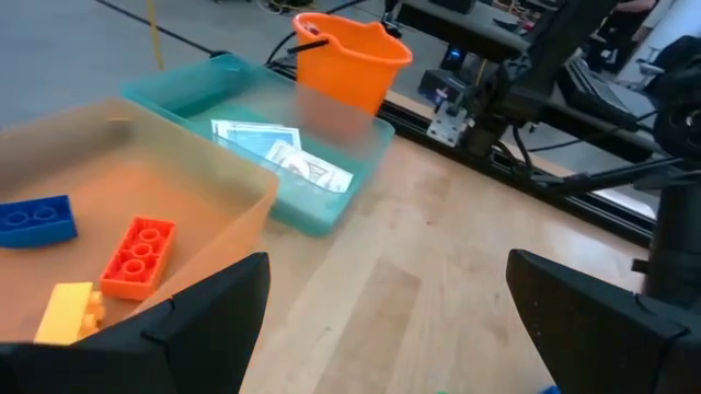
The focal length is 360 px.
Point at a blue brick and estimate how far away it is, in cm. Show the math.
Location: (37, 223)
Edges: (33, 199), (39, 247)
Apparent span = √((39 − 33)² + (247 − 199)²) = 48 px
Physical span ≈ 3.6 cm
Depth = focal length × physical span / apparent span = 360 × 3.6 / 48 = 27.0 cm
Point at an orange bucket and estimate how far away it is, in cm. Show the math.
Location: (348, 69)
Edges: (297, 33), (395, 78)
Apparent span = √((395 − 297)² + (78 − 33)²) = 108 px
Physical span ≈ 13.1 cm
Depth = focal length × physical span / apparent span = 360 × 13.1 / 108 = 43.7 cm
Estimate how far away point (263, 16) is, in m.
3.721
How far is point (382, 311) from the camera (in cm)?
31.1
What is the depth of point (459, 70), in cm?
349.7
